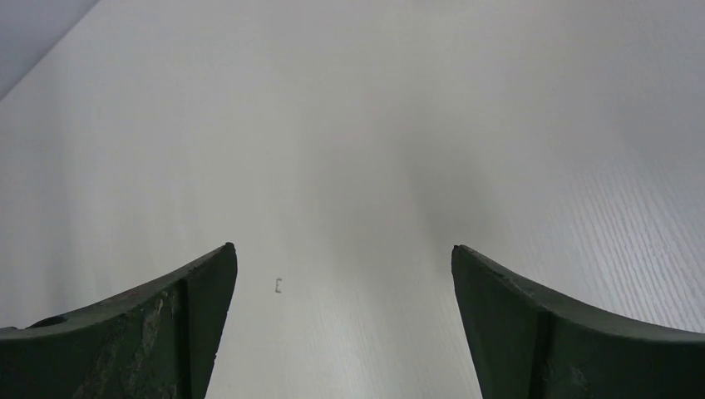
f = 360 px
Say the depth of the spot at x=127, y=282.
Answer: 47.1 cm
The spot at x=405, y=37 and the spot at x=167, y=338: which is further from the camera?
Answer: the spot at x=405, y=37
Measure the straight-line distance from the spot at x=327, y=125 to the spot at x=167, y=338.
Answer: 27.5 cm
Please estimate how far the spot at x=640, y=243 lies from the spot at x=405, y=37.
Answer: 23.6 cm
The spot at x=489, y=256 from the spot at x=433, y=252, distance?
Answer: 4.2 cm
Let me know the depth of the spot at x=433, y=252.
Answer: 29.0 cm
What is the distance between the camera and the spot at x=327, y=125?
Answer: 34.3 cm
